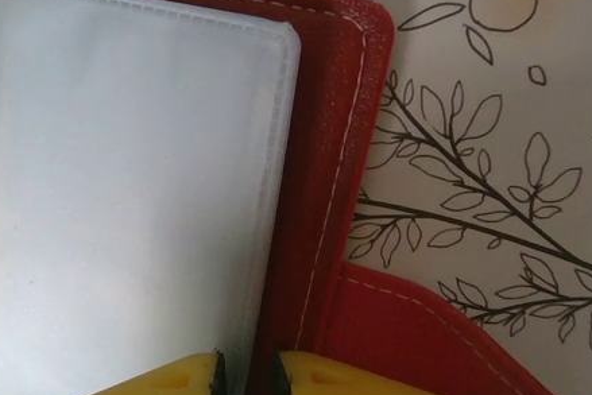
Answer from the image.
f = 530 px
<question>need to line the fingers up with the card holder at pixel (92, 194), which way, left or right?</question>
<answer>left</answer>
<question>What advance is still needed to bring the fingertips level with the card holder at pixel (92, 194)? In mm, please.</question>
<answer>around 10mm</answer>
